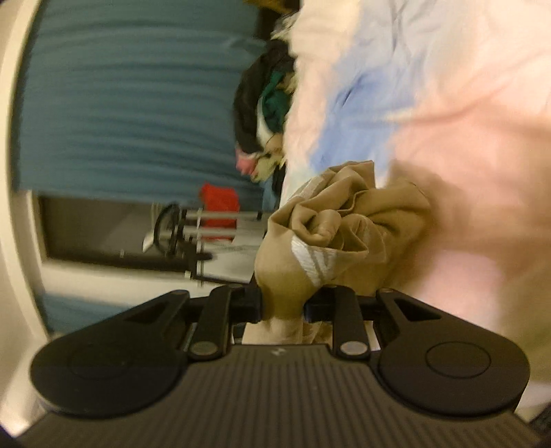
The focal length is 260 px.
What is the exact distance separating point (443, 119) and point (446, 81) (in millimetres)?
44

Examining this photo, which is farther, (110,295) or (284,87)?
(110,295)

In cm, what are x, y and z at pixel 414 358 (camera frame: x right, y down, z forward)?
(3.2, 3.5, 4.8)

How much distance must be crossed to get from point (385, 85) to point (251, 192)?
1.371 meters

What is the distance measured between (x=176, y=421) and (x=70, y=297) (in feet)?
8.102

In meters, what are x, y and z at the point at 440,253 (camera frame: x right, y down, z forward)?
(0.157, 0.038, 0.213)

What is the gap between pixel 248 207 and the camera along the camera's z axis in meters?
1.608

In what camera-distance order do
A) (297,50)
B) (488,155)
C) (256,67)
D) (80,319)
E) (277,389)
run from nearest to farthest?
(277,389) → (488,155) → (297,50) → (256,67) → (80,319)

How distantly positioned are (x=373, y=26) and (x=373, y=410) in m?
0.441

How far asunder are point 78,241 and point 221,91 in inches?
66.28

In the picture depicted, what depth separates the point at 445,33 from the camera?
0.621 feet

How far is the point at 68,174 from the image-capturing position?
127.4cm

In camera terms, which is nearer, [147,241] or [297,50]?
[297,50]

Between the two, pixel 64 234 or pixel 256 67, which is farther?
pixel 64 234

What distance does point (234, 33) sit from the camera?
1298mm

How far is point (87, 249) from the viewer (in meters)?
1.702

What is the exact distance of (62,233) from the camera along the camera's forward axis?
5.236ft

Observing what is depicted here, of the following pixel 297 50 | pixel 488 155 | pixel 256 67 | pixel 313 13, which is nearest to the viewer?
pixel 488 155

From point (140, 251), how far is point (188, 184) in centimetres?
80.0

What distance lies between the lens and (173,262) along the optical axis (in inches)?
75.39

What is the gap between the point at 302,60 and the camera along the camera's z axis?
53.3 cm

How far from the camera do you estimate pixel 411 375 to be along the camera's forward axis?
0.142ft

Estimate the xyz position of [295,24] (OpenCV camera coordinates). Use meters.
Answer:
(0.039, -0.486, 0.525)
